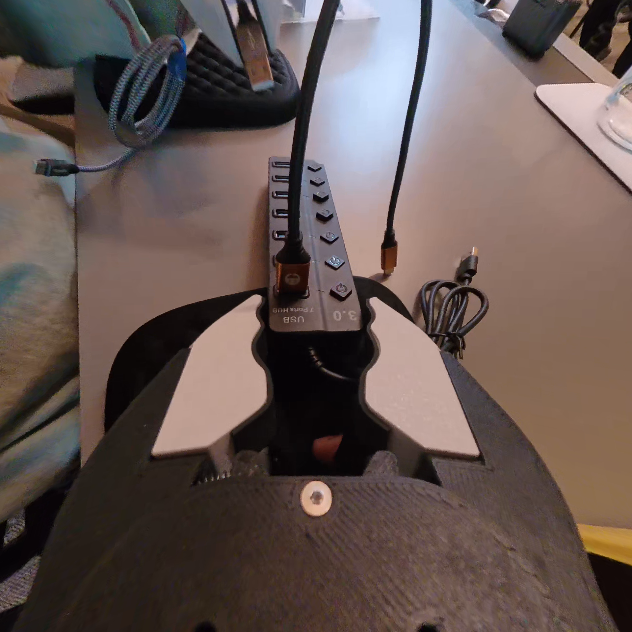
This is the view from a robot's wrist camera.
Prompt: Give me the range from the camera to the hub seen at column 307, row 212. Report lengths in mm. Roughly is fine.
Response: 168

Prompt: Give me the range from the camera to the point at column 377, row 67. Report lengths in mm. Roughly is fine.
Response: 335

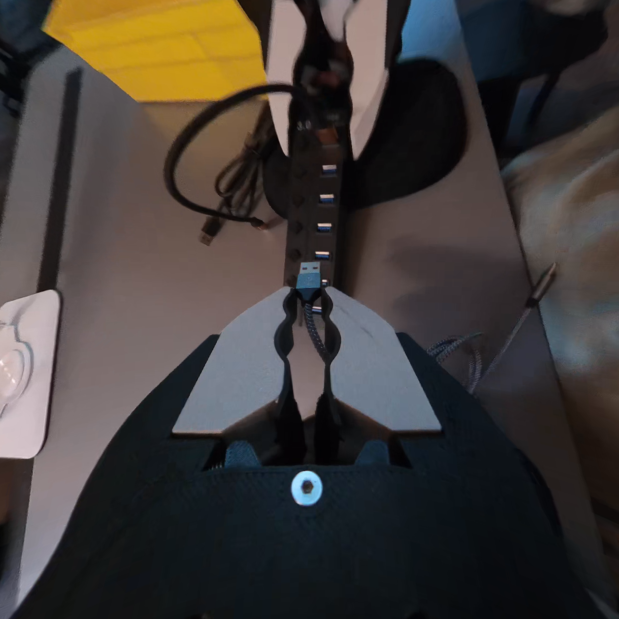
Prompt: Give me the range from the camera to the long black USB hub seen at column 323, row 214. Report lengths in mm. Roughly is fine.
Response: 203

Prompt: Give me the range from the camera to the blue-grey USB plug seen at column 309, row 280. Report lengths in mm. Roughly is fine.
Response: 136

